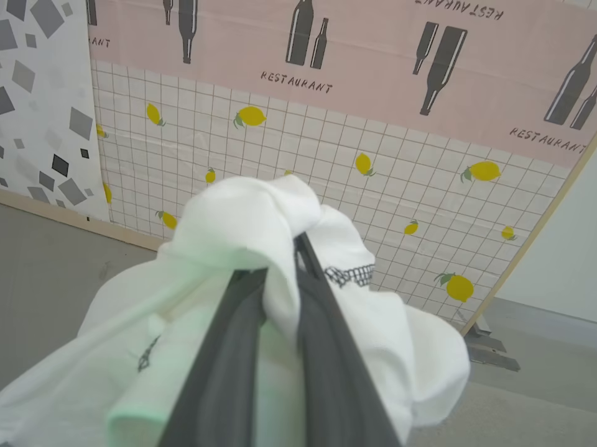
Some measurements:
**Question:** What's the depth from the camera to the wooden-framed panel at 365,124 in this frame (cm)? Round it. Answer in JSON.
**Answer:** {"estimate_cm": 73}

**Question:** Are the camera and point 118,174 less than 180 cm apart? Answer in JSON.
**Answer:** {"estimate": true}

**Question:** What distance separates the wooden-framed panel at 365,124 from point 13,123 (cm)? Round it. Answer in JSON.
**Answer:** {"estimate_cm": 106}

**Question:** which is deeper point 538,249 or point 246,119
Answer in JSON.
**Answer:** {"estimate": "point 538,249"}

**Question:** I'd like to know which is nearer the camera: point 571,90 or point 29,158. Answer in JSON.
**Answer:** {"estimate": "point 571,90"}

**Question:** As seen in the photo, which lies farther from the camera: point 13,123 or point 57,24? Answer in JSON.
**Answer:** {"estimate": "point 13,123"}

